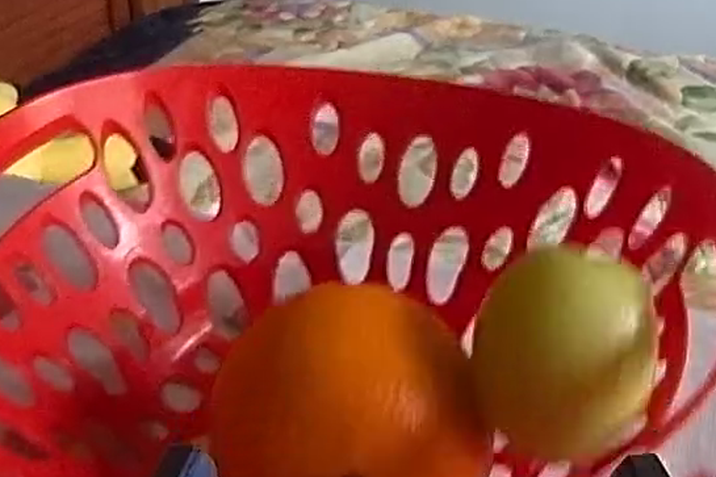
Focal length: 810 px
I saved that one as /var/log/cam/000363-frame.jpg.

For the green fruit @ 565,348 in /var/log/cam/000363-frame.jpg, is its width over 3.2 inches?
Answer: no
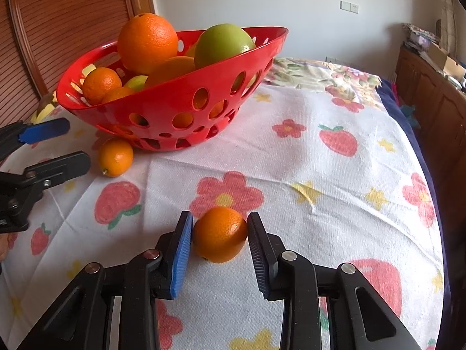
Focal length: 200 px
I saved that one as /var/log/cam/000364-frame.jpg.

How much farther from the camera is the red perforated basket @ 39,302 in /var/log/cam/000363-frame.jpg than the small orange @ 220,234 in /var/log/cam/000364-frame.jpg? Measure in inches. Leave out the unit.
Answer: 5.7
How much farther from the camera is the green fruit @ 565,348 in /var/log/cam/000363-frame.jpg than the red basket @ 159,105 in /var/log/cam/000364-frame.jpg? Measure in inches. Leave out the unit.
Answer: 3.0
